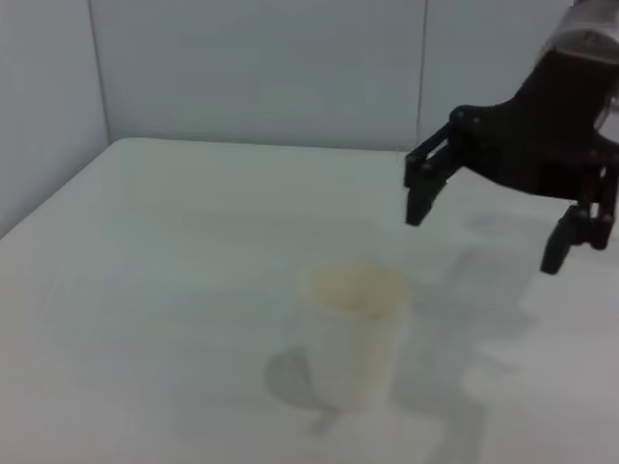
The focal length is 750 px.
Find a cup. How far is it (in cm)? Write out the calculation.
Position in the image: (355, 329)
Opposite edges: (353, 258), (364, 409)
Size in the image = sqrt((364 - 353)**2 + (409 - 258)**2) = 151 px
True size ~ 9.5 cm
Depth = focal length * true size / size in the image = 750 * 9.5 / 151 = 47.2 cm
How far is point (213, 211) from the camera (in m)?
0.737
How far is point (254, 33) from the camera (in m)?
0.832
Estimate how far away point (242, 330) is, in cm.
55.4
